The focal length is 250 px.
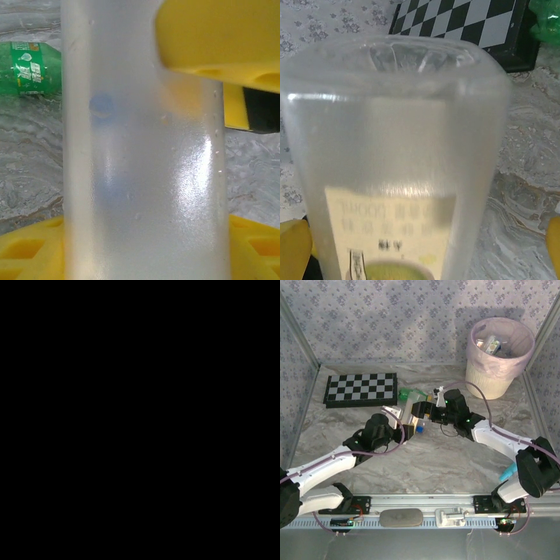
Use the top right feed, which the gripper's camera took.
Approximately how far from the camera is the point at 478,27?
1.044 ft

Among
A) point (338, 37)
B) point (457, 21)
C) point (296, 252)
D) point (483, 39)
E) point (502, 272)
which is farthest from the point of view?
point (338, 37)

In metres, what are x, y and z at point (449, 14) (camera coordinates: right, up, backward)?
(0.046, 0.195, -0.381)

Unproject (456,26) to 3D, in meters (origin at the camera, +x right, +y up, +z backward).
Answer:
(0.053, 0.167, -0.359)

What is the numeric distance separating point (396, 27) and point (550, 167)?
43.6 centimetres

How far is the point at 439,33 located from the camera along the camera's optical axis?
0.390 m

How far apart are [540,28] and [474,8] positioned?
0.398ft

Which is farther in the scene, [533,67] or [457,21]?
[457,21]

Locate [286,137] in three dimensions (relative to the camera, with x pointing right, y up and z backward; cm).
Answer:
(-32.0, 0.5, -60.2)

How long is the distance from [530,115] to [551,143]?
0.042 m

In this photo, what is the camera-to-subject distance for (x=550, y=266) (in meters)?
0.221

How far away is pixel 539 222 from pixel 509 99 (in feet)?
0.475

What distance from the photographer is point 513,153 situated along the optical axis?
0.280 metres

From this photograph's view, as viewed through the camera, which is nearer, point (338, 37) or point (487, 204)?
point (487, 204)

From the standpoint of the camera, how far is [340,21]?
62.5cm

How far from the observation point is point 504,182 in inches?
11.01

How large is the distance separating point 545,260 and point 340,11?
0.665m

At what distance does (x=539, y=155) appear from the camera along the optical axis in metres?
0.255

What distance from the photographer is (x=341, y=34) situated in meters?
0.631

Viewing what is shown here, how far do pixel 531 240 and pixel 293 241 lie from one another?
0.227 metres

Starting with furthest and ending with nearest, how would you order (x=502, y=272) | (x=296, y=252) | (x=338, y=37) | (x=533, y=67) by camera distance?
(x=338, y=37), (x=533, y=67), (x=502, y=272), (x=296, y=252)

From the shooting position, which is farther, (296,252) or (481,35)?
(481,35)

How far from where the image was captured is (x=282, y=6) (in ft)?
1.813
